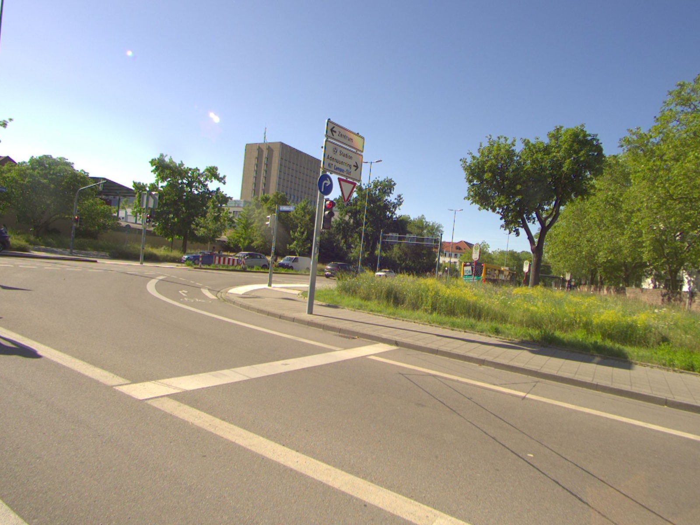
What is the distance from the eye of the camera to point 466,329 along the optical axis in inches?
468

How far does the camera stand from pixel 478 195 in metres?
26.2

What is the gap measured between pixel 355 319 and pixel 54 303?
7.16 metres

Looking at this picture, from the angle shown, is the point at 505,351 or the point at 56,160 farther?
the point at 56,160

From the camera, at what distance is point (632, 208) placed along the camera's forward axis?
1335 inches

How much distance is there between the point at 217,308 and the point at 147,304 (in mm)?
1798

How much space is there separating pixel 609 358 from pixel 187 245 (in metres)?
55.6

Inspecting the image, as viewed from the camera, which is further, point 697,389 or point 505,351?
point 505,351

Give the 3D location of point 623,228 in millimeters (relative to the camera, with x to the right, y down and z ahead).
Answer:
(25424, -3080, 39684)

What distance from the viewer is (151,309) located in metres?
10.5

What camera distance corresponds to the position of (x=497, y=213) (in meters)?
25.8

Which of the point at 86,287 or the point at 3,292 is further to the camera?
the point at 86,287

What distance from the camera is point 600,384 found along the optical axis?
7.48m

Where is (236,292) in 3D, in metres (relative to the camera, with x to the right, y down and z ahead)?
(-4.29, 1.12, 16.41)

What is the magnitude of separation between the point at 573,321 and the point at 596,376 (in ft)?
13.8

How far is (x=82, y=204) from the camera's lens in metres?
39.4

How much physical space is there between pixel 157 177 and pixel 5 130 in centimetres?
2292

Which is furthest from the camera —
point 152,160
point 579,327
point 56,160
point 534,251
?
point 152,160

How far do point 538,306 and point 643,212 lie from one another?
98.6ft

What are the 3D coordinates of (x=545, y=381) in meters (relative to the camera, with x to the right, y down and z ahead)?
(3.54, 2.07, 7.67)

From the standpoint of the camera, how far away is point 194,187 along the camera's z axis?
56.4 meters

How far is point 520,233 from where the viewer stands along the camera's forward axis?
25.8 meters

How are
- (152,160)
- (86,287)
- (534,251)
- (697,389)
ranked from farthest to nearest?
(152,160) → (534,251) → (86,287) → (697,389)
